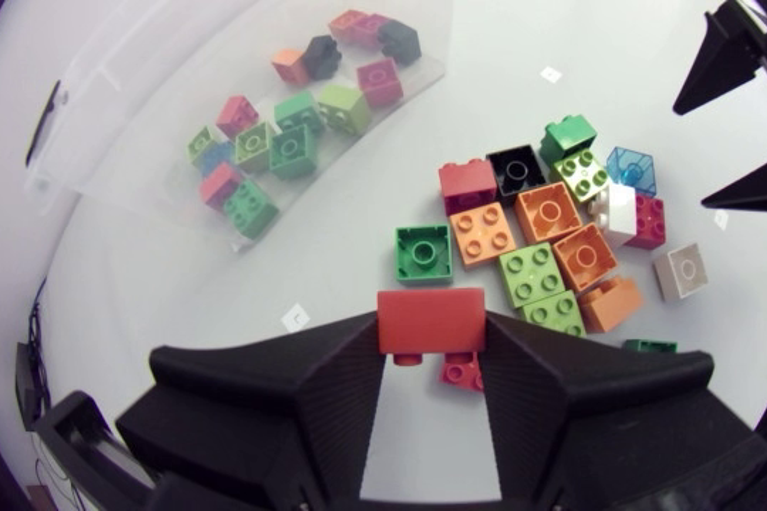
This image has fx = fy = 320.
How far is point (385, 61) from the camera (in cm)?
18.7
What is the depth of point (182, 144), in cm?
11.3
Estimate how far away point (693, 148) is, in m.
0.210
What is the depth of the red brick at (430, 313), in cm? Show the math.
True size ~ 2.0 cm
Opposite edges: (430, 288), (432, 352)
Size in pixels = sqrt((432 - 430)**2 + (352 - 288)**2) = 64 px
Distance = focal length * true size / size in pixels = 320 * 2.0 / 64 = 10.0 cm
